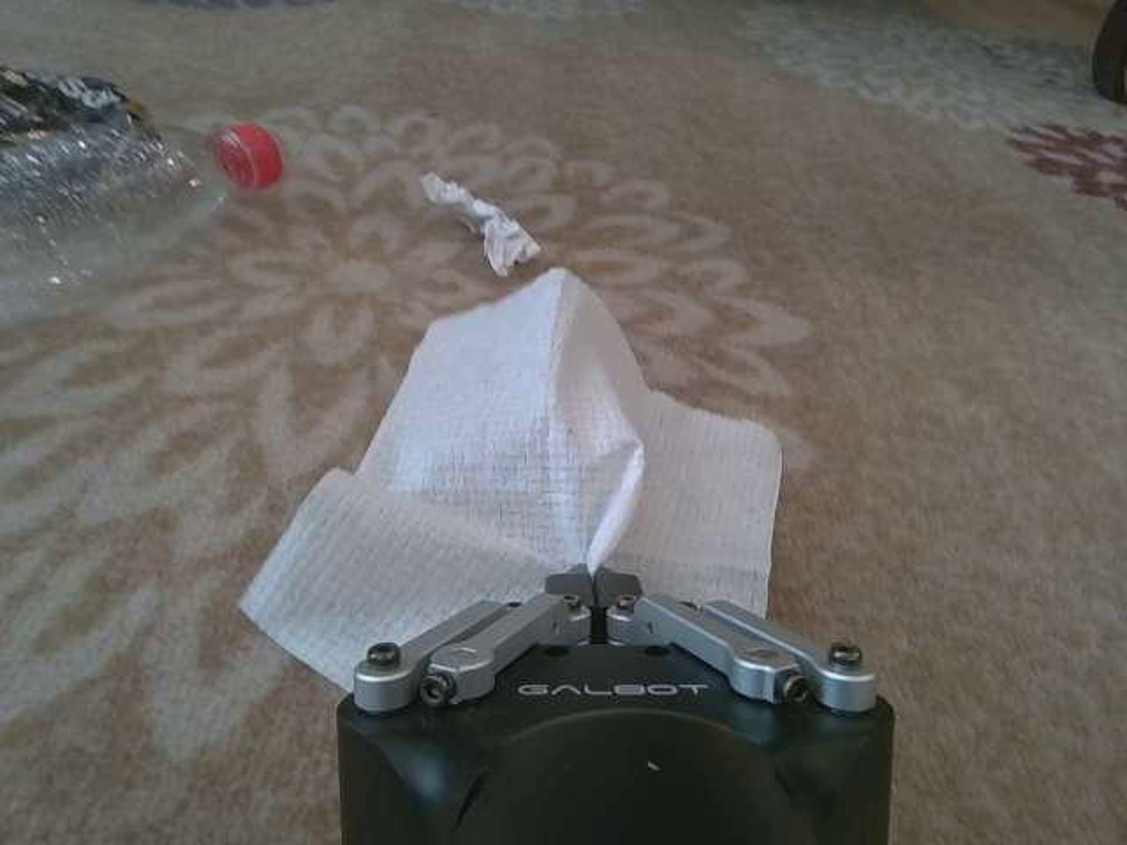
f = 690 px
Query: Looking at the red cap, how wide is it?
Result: 3.2 centimeters
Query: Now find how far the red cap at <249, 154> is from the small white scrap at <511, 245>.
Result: 13.9 centimeters
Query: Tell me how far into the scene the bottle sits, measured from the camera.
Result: 33.9 centimeters
